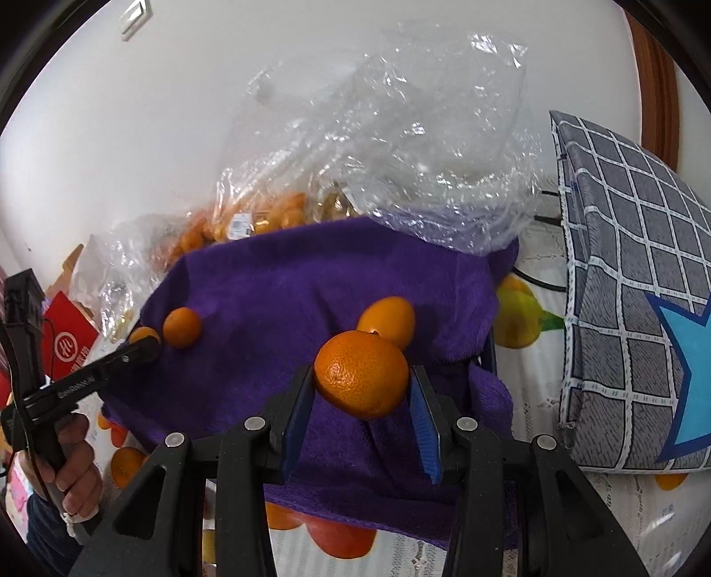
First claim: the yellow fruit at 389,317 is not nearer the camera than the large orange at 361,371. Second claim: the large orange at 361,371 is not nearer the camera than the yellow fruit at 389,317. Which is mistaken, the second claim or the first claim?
the second claim

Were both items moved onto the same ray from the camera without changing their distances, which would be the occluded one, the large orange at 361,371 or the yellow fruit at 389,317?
the yellow fruit

